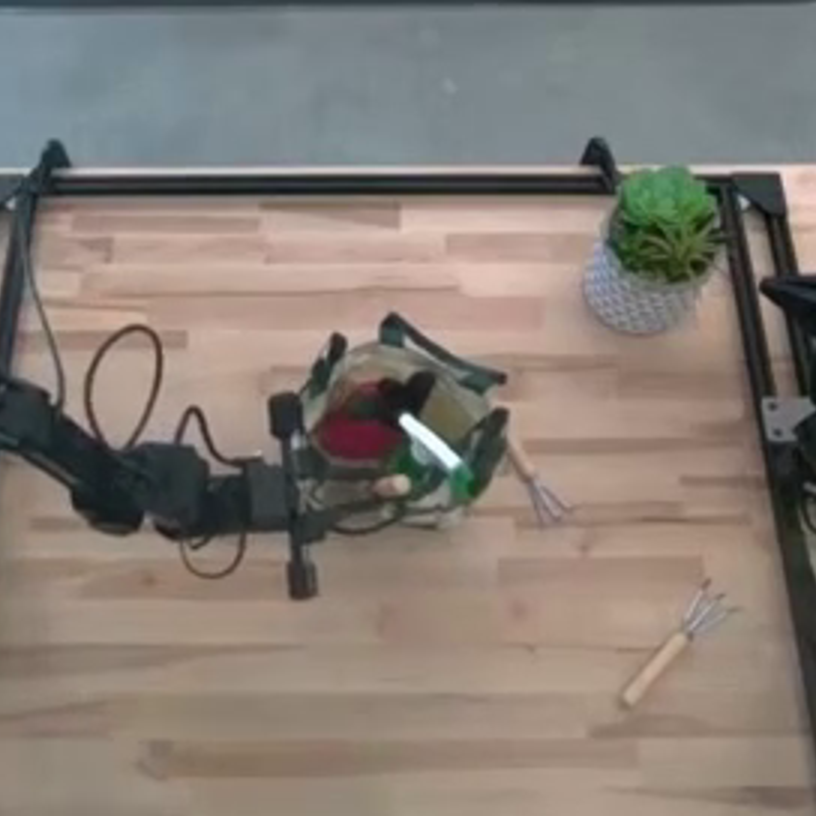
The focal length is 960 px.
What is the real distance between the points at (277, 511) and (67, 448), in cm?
17.9
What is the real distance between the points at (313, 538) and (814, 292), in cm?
48.2
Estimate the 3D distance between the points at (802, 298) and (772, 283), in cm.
3.4
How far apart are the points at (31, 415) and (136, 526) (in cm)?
16.8
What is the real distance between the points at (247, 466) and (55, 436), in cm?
16.0
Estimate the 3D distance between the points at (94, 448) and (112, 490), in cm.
5.2
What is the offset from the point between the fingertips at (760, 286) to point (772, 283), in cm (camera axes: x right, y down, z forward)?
0.6, -0.2, -1.2
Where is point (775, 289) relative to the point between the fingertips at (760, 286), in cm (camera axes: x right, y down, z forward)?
0.5, 0.3, -1.9
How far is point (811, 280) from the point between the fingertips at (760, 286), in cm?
4.3
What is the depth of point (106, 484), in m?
0.834
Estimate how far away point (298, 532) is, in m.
0.851
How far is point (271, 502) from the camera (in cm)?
79.9
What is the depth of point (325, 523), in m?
0.851
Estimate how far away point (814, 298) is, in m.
0.807
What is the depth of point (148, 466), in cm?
79.7
